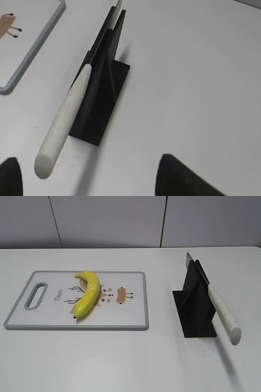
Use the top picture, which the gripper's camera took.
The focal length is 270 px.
- Give the along-axis distance from the fingertip plane to the handle at (63, 123).
- 13.3cm
- Compared with the jaws, is the handle at (63, 123) on the left or the right?
- left
